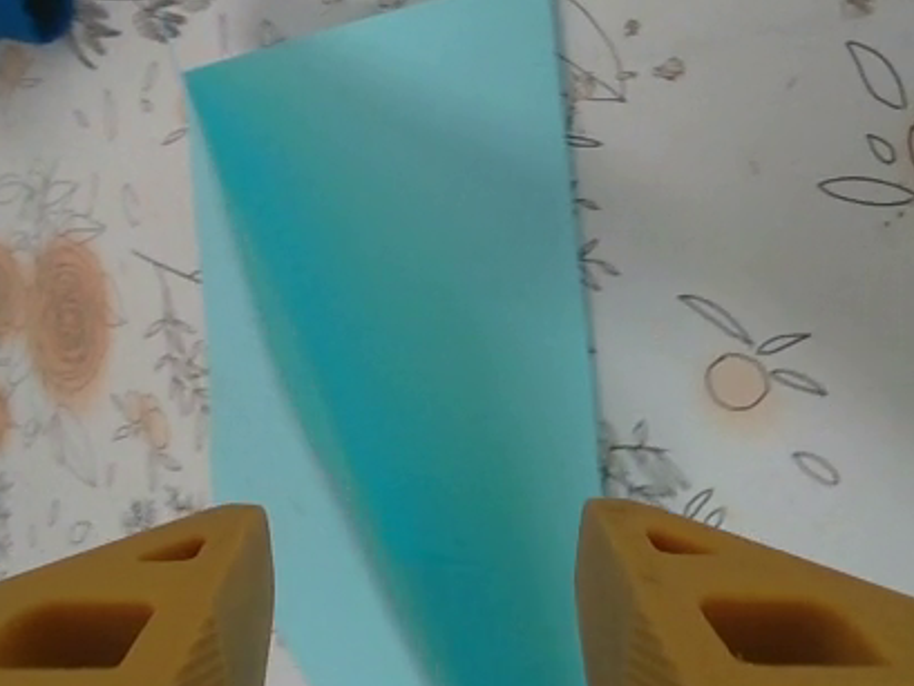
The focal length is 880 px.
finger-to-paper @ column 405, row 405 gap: 3 inches
